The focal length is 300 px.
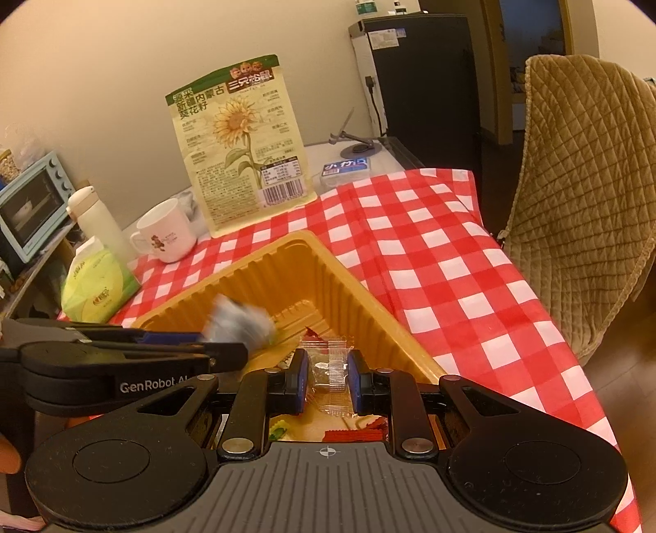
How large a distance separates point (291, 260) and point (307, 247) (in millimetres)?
24

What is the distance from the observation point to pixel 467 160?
81.9cm

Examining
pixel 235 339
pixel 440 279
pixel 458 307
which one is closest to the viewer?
pixel 235 339

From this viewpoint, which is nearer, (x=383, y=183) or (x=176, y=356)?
(x=176, y=356)

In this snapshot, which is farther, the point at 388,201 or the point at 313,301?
the point at 388,201

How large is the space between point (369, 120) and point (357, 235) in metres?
0.854

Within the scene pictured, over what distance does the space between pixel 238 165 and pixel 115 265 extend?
253mm

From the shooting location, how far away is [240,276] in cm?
29.8

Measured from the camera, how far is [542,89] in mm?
448

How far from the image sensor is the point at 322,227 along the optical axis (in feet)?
1.392

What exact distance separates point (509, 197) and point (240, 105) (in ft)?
5.858

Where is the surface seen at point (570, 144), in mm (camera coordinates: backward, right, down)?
(-441, 510, -292)

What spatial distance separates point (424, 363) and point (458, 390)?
0.099 metres

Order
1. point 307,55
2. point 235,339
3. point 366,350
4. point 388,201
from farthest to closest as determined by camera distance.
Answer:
point 307,55 > point 388,201 > point 366,350 > point 235,339

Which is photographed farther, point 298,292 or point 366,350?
point 298,292

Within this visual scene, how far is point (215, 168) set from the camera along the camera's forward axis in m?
0.446

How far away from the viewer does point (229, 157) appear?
44.0 cm

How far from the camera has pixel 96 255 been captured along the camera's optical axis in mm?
392

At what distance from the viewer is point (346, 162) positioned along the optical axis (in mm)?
497

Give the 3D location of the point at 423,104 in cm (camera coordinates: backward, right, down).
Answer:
(-71.2, 26.4, -49.2)

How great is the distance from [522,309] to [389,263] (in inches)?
6.02

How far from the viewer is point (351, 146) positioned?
2.039 ft

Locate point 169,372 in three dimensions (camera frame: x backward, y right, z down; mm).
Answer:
(-116, -68, 38)
